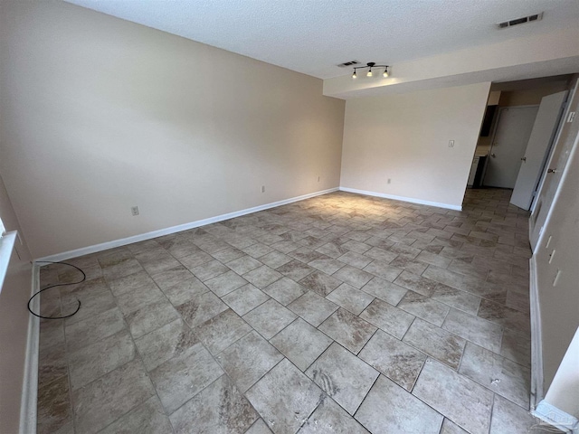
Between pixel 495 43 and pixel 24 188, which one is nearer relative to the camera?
pixel 24 188

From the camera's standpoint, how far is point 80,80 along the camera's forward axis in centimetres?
236

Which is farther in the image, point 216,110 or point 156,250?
point 216,110

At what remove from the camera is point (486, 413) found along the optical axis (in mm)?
1167

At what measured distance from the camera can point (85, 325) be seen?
173 cm

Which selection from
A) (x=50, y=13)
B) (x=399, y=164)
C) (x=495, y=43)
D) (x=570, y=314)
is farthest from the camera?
(x=399, y=164)

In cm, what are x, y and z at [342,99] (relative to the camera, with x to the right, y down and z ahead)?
(125, -278, 548)

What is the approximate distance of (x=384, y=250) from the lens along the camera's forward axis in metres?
2.90

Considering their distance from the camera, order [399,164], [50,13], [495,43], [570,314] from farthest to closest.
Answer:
[399,164] > [495,43] > [50,13] > [570,314]

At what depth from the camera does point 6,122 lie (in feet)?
6.82

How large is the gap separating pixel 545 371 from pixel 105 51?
438 centimetres

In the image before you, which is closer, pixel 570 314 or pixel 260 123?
pixel 570 314

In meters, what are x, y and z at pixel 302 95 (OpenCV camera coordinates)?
(0.26, -2.39, 4.55)

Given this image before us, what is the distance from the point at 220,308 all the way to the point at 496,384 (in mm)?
1851

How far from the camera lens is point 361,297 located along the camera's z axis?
2.04 meters

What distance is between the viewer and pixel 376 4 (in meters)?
2.16

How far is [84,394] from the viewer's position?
49.6 inches

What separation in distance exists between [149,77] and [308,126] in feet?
9.82

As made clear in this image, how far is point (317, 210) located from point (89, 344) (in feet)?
12.1

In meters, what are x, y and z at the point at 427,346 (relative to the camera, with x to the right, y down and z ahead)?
(0.93, 0.88, 1.56)

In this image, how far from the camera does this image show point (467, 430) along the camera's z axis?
1.10 m

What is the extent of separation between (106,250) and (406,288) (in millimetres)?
3412

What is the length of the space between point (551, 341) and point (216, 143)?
3855mm
